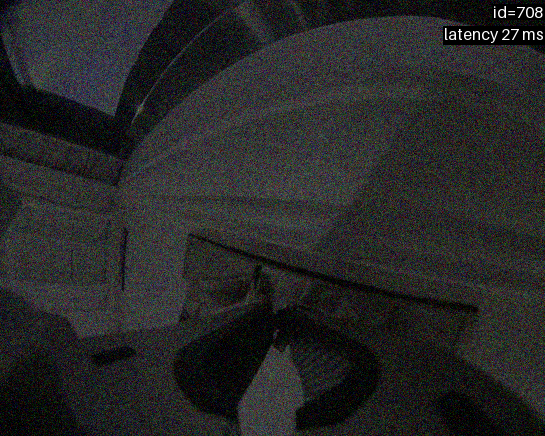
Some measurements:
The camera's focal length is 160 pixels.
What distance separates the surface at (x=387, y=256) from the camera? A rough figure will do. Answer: Its depth is about 7cm.
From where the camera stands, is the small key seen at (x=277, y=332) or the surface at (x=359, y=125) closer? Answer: I'd say the surface at (x=359, y=125).
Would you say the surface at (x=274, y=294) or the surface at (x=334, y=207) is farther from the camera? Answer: The surface at (x=274, y=294), I'd say.
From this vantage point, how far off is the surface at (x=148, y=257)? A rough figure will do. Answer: The depth is 34cm.
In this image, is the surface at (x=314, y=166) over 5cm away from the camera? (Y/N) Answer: Y
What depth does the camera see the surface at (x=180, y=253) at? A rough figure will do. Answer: I'd say 24cm.
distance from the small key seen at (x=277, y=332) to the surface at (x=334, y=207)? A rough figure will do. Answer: 10cm or so.
